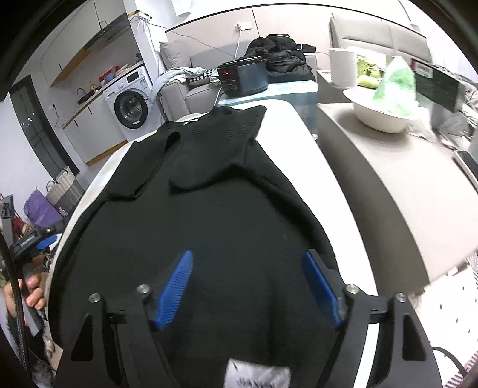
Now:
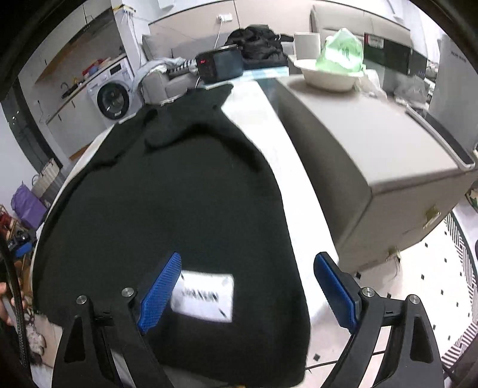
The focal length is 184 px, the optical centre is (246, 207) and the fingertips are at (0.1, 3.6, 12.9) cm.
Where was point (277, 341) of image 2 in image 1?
out of view
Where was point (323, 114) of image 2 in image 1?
[379, 164]
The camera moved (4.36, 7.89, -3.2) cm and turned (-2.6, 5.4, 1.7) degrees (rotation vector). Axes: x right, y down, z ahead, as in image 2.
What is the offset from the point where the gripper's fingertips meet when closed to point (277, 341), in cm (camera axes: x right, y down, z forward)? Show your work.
Same point in image 1: out of view, so can't triangulate
Depth ≈ 12.5 cm
Right of the camera ≈ 2.6 cm
Down from the camera ≈ 11.4 cm
Offset = (right, down, depth) - fingertips = (2.6, 11.4, 12.5) - (0.1, 3.6, 12.9) = (2.5, 7.8, -0.4) cm
Between the fingers? no
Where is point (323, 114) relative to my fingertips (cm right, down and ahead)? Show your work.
Same point in image 1: (379, 164)
Lens distortion: too large to triangulate
Depth ≈ 22.3 cm
Right of the camera ≈ 11.0 cm
Down from the camera ≈ -13.3 cm
Offset = (right, down, depth) - fingertips = (11.0, -13.3, 22.3) - (0.1, 3.6, 12.9) = (10.9, -16.9, 9.4) cm
Between the fingers? no
